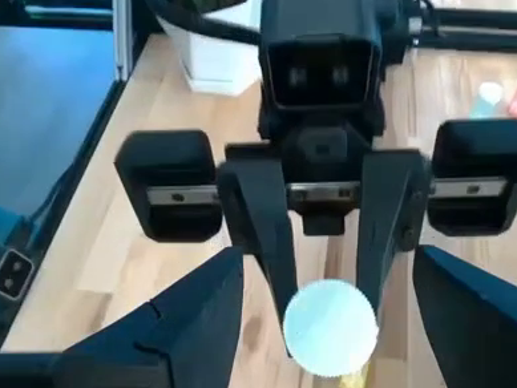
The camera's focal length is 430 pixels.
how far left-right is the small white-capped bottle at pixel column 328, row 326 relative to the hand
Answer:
left 0.1 cm
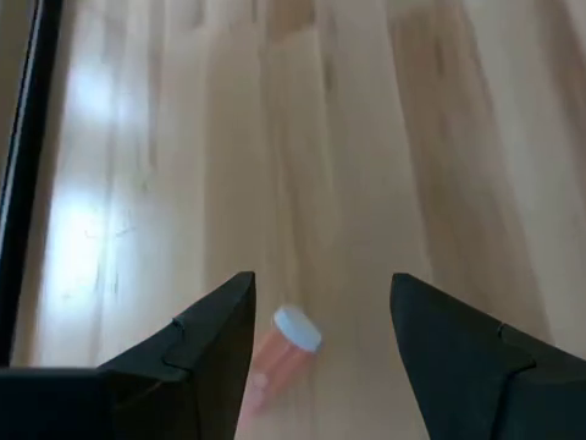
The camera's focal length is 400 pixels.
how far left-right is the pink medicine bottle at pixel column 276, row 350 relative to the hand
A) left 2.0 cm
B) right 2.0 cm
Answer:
A) left 2.0 cm
